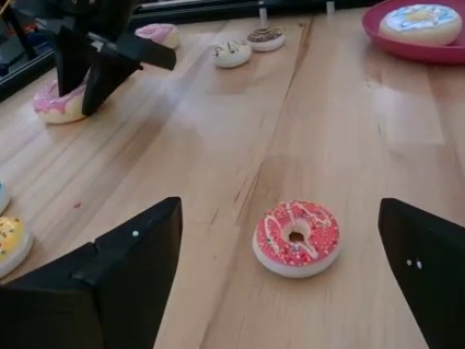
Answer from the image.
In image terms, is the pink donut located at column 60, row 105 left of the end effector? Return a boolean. true
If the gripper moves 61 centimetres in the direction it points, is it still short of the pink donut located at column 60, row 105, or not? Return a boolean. false
